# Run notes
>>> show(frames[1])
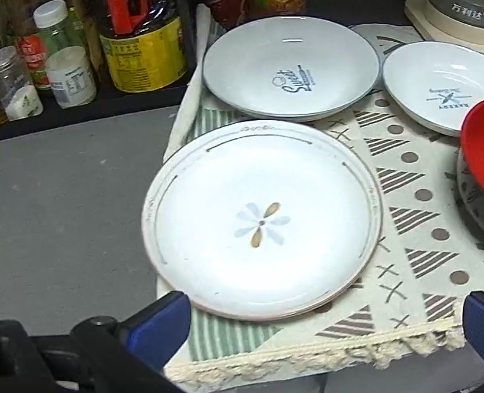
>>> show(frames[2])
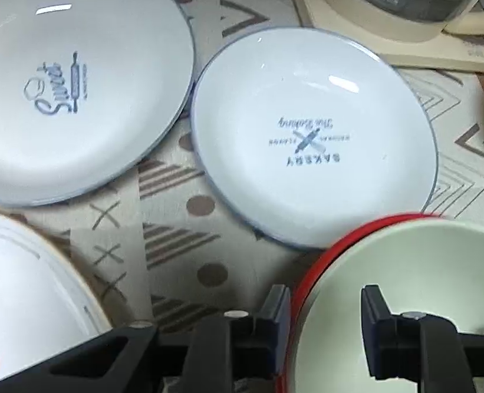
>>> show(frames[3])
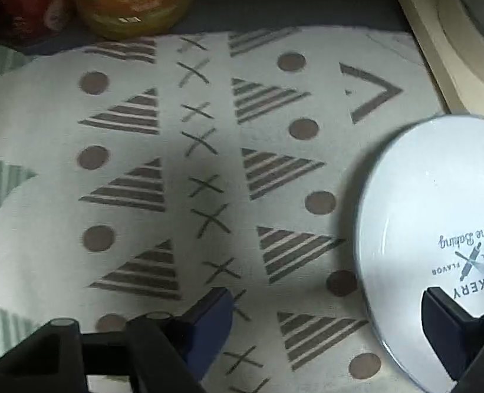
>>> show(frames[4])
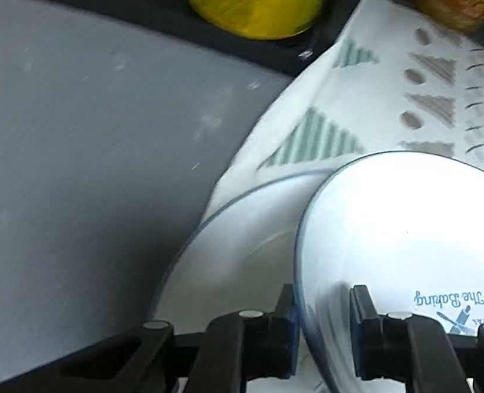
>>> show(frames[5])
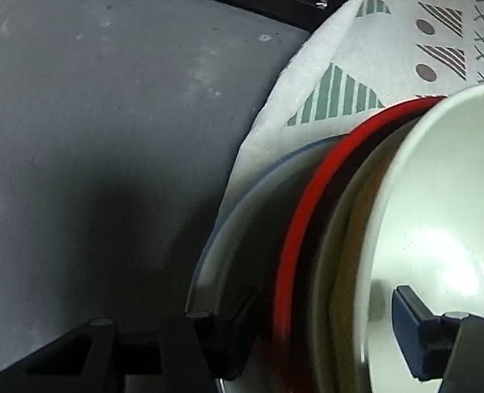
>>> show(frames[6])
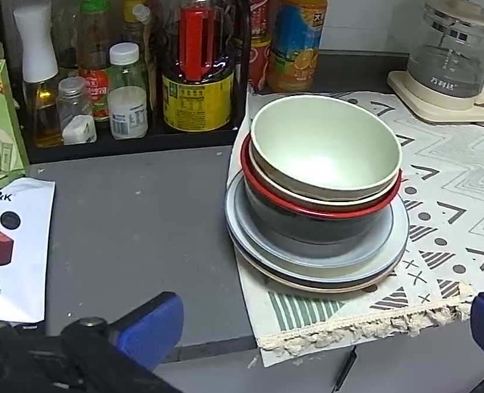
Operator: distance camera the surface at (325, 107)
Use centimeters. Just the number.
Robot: 47.5
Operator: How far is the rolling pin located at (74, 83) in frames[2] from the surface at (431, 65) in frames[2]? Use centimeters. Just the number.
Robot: 29.8
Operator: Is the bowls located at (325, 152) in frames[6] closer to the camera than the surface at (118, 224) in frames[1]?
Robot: nope
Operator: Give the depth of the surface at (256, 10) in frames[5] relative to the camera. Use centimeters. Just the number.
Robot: 26.2
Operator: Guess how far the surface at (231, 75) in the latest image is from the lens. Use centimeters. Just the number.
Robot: 57.3
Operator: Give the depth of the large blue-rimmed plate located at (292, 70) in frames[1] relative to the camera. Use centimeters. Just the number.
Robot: 51.9
